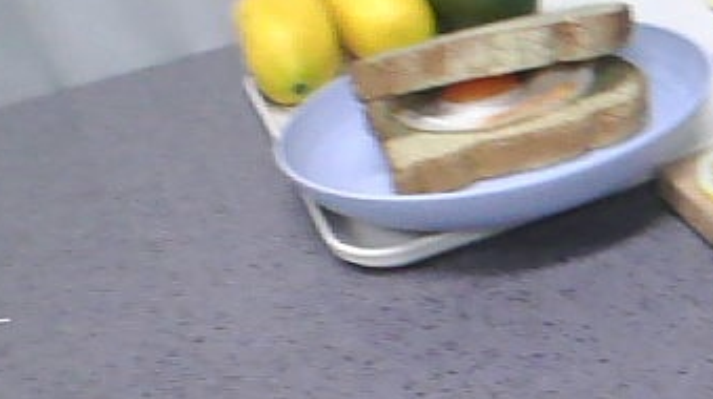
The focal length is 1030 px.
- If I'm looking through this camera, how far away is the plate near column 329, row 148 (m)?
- 0.56 m.
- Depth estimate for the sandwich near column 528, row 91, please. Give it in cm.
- 51 cm.
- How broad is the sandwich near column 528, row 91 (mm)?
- 69 mm.
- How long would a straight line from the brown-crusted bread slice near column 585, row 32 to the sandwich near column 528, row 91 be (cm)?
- 4 cm.
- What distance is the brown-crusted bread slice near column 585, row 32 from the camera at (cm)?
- 49 cm.
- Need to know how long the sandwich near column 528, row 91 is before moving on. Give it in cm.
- 14 cm.
